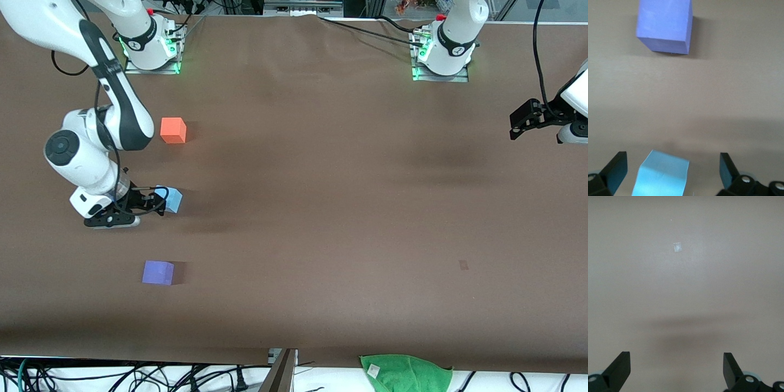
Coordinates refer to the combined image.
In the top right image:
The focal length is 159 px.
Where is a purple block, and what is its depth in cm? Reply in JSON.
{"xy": [665, 24], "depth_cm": 17.8}
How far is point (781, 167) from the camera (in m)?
0.24
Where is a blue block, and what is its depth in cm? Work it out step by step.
Position in the image: (662, 176)
Opposite edges: (638, 171), (685, 185)
Size in pixels = √((685 − 638)² + (185 − 171)²) = 49 px
Real size ≈ 5.6 cm
Depth = focal length × real size ÷ size in pixels = 159 × 5.6 ÷ 49 = 18.2 cm
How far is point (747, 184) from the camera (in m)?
0.10
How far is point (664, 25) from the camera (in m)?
0.18
